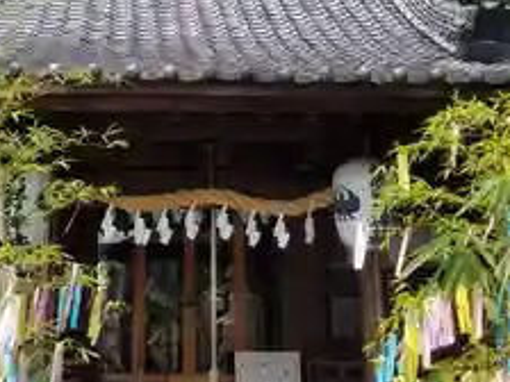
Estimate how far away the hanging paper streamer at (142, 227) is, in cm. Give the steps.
Endpoints: (139, 211), (138, 245)
True size ≈ 25.1 cm
Size in the image = √((139 − 138)² + (245 − 211)²) = 34 px
Focal length ≈ 1010 px
Distance from the camera = focal length × true size ÷ size in the image = 1010 × 25.1 ÷ 34 = 745.6 cm
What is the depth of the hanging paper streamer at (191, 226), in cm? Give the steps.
Endpoints: (195, 208), (187, 238)
True size ≈ 23.4 cm
Size in the image = √((195 − 187)² + (238 − 208)²) = 31 px
Distance from the camera = focal length × true size ÷ size in the image = 1010 × 23.4 ÷ 31 = 762.4 cm
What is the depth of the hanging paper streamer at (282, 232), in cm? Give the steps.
Endpoints: (276, 219), (287, 248)
True size ≈ 22.2 cm
Size in the image = √((287 − 276)² + (248 − 219)²) = 31 px
Distance from the camera = focal length × true size ÷ size in the image = 1010 × 22.2 ÷ 31 = 723.3 cm
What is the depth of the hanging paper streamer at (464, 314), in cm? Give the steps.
Endpoints: (461, 286), (465, 335)
True size ≈ 20.5 cm
Size in the image = √((465 − 461)² + (335 − 286)²) = 49 px
Distance from the camera = focal length × true size ÷ size in the image = 1010 × 20.5 ÷ 49 = 422.6 cm
